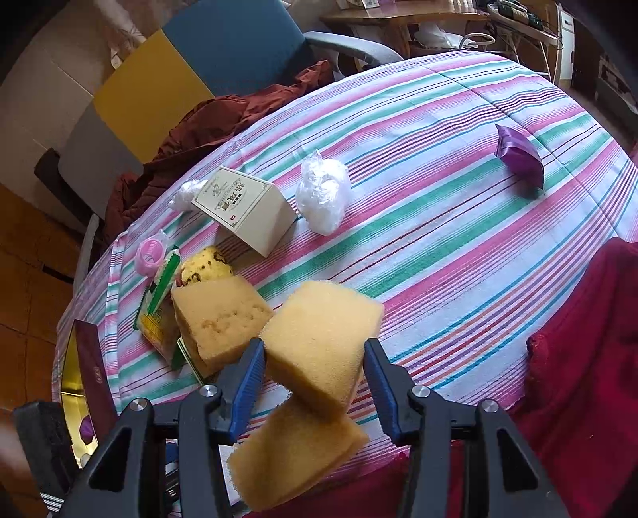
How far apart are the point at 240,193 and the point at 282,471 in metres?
0.208

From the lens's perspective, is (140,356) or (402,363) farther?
(140,356)

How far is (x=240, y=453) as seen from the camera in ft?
0.363

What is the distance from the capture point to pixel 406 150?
0.210 metres

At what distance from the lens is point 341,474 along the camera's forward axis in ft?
0.435

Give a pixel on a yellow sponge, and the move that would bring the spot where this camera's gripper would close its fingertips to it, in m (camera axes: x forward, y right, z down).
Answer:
(323, 339), offset (-0.008, 0.004, -0.006)

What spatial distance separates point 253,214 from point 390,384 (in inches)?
6.29

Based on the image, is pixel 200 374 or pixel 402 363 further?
pixel 200 374

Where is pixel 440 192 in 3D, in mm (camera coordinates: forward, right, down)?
(182, 109, -74)

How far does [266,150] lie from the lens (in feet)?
0.952

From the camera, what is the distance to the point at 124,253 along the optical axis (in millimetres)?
362

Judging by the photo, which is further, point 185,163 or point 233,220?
point 185,163

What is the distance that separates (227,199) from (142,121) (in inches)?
32.30

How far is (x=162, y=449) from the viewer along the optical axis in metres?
0.058

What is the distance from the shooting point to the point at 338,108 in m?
0.273

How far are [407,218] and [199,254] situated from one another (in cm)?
18.4

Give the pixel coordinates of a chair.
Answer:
[191,68]

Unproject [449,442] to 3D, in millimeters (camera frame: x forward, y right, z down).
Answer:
(49, 38, 46)

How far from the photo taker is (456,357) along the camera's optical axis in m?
0.136
